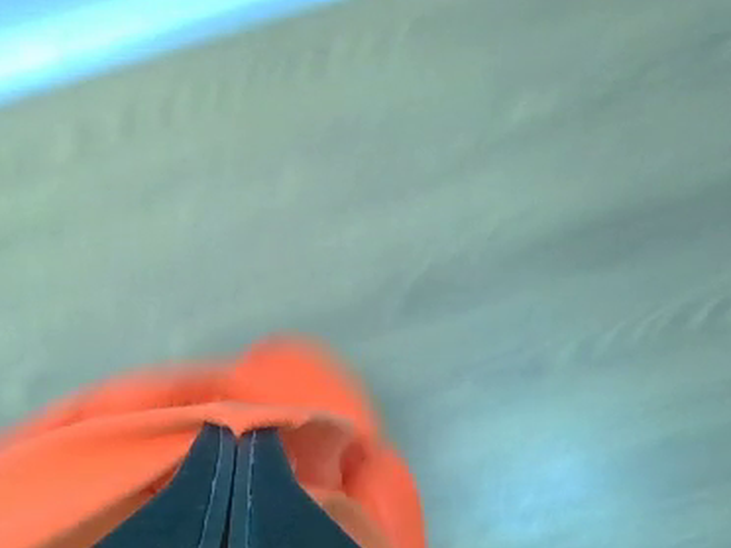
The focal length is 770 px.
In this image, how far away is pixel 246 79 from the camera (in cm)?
55.3

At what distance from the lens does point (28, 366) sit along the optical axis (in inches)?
18.75

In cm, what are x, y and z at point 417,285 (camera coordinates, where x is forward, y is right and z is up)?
(47.8, 3.1, -0.8)

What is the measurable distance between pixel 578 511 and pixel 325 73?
32.8cm

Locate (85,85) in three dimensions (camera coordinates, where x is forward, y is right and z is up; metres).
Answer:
(0.564, -0.208, 0.140)

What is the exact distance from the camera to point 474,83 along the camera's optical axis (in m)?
0.53

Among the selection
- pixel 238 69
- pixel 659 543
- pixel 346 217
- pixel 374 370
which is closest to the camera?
pixel 659 543

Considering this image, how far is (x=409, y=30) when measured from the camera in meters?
0.56

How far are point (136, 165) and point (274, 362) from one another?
0.18 metres

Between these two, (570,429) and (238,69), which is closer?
(570,429)

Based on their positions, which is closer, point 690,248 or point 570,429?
point 570,429

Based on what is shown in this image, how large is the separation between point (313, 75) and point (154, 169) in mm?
129

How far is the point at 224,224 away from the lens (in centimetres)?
50.6

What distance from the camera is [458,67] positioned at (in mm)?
540

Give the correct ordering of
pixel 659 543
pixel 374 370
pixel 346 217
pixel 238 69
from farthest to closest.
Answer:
pixel 238 69 → pixel 346 217 → pixel 374 370 → pixel 659 543

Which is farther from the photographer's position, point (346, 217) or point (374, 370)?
point (346, 217)

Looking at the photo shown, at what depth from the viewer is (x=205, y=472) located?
0.360ft

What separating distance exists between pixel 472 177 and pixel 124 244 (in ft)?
0.76

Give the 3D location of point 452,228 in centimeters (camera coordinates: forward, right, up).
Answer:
(49.2, 5.3, 2.7)

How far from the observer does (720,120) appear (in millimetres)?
507

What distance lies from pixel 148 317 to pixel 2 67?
244mm

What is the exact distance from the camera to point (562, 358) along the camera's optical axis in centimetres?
45.4

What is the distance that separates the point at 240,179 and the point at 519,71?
0.648 ft
